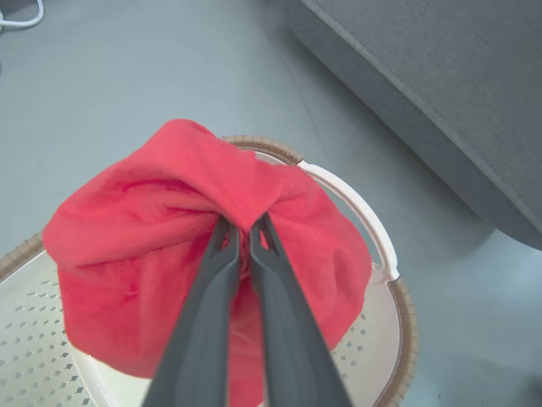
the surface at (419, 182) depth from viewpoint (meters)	0.436
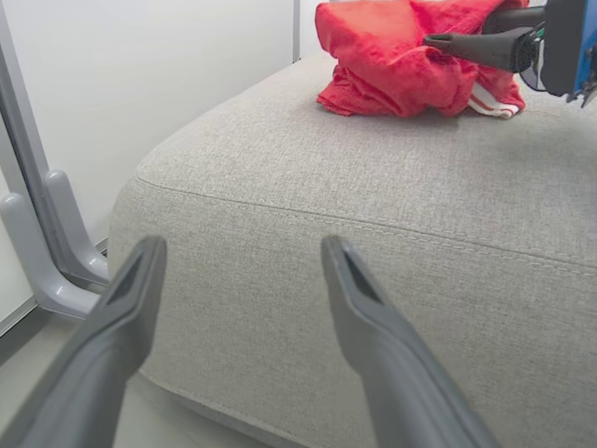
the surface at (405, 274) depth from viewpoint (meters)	0.260
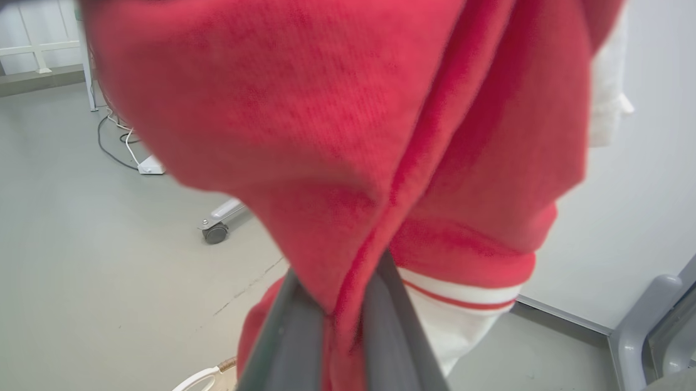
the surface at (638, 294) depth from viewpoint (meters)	0.543
